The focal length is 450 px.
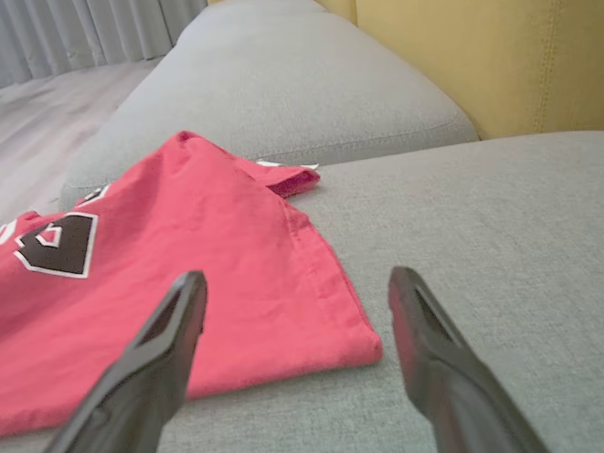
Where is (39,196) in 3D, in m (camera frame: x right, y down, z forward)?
(-0.837, -0.095, 1.415)

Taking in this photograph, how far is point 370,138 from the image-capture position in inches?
21.45

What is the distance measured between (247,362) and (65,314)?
117 millimetres

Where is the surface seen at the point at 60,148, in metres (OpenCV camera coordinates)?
(-0.987, -0.319, 1.826)

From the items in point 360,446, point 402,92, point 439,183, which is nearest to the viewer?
point 360,446

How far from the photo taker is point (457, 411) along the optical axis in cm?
7.3

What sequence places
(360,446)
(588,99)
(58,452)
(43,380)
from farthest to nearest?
(588,99) → (43,380) → (360,446) → (58,452)

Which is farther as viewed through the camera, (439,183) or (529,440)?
(439,183)

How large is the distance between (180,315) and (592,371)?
17.0cm

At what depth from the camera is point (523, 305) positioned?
211 millimetres

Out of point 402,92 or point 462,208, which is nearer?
point 462,208

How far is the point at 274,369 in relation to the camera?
0.610 ft

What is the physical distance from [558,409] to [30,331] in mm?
246

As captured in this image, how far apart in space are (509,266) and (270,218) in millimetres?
138

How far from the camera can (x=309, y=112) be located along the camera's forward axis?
584mm

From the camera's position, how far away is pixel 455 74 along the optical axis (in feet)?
2.171

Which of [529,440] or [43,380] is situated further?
[43,380]

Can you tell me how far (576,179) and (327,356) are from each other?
0.237 m

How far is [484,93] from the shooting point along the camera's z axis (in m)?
0.584

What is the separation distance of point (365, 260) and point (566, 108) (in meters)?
0.386

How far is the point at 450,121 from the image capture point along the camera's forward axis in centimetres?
56.7

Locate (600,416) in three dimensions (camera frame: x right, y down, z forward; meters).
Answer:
(0.109, 0.069, 0.161)

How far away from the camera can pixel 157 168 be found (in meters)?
0.326
